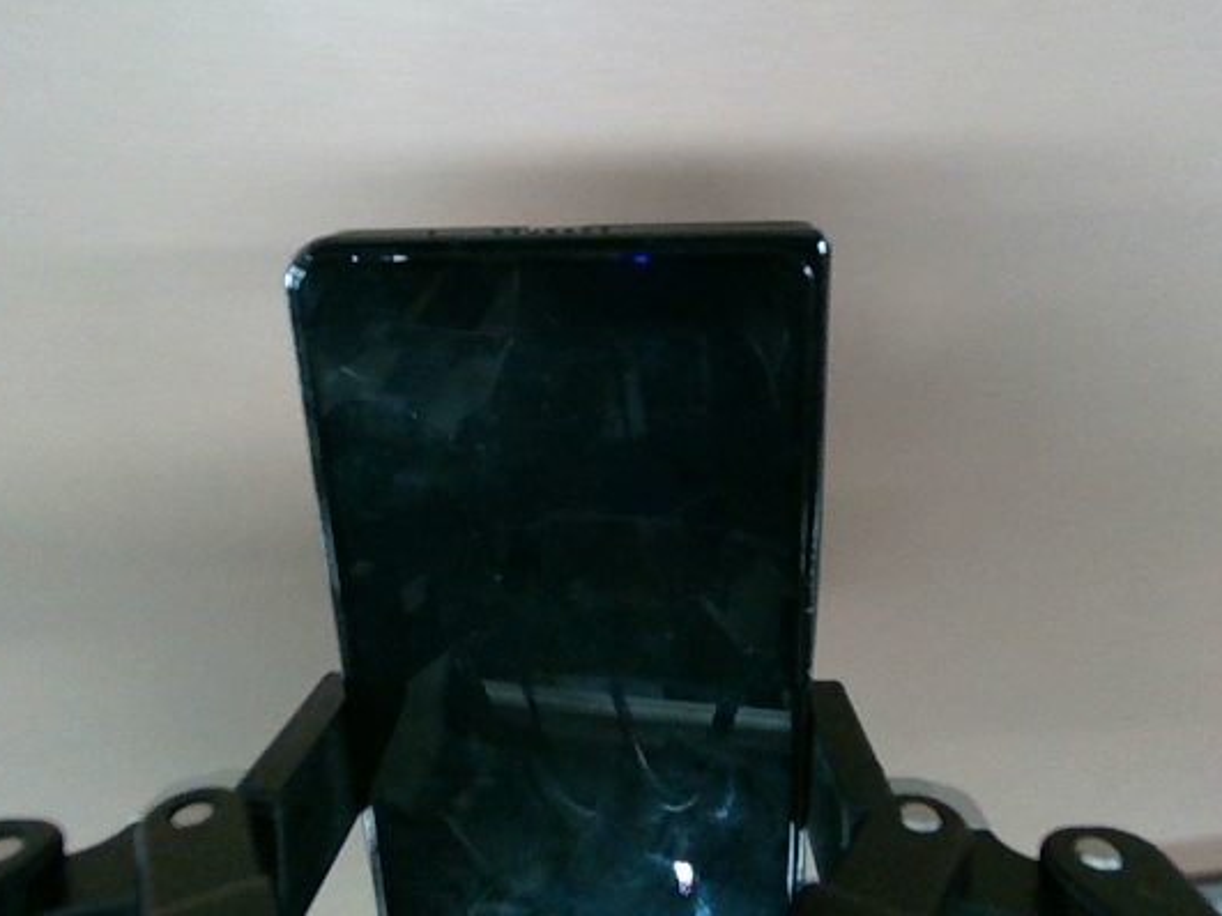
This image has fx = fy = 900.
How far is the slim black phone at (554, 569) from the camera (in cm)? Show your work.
Real span ~ 8.2 cm
Endpoints: (330, 569), (813, 569)
Apparent span = 813 - 330 = 483 px
Depth = focal length * real span / apparent span = 900 * 8.2 / 483 = 15.3 cm
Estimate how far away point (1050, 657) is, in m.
0.267
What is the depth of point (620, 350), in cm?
13.0
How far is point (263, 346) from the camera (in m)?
0.223
